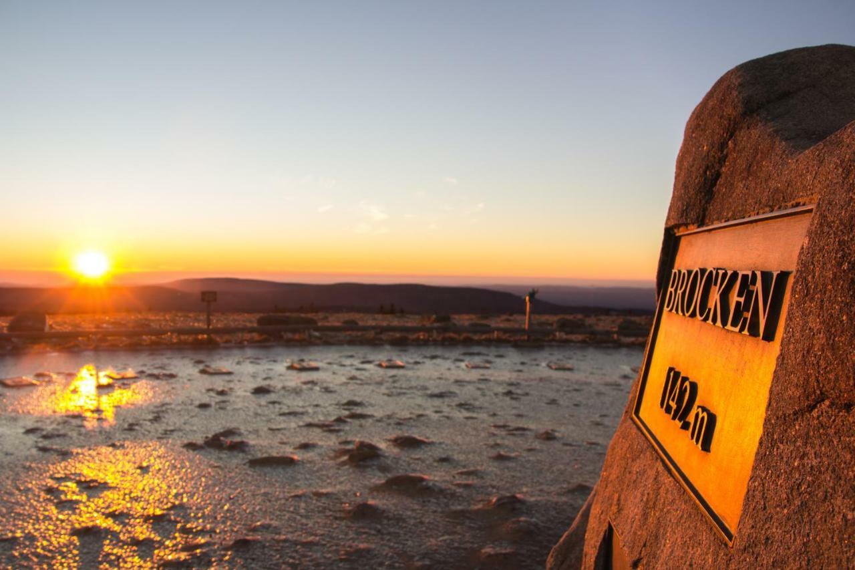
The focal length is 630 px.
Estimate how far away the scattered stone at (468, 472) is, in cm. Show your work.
Opposite edges: (454, 472), (482, 472)
Actual size ~ 23.8 cm
Size in the image = 482 - 454 = 28 px
Depth = focal length * actual size / size in the image = 630 * 23.8 / 28 = 535.5 cm
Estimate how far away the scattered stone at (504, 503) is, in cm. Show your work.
Opposite edges: (481, 504), (527, 502)
Actual size ~ 34.5 cm
Size in the image = sqrt((527 - 481)**2 + (504 - 502)**2) = 46 px
Depth = focal length * actual size / size in the image = 630 * 34.5 / 46 = 472.5 cm
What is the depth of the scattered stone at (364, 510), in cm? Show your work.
Opposite edges: (345, 511), (384, 510)
Actual size ~ 28.6 cm
Size in the image = sqrt((384 - 345)**2 + (511 - 510)**2) = 39 px
Depth = focal length * actual size / size in the image = 630 * 28.6 / 39 = 462.0 cm
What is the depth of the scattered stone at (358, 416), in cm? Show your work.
Opposite edges: (343, 415), (373, 415)
Actual size ~ 36.2 cm
Size in the image = 373 - 343 = 30 px
Depth = focal length * actual size / size in the image = 630 * 36.2 / 30 = 760.2 cm
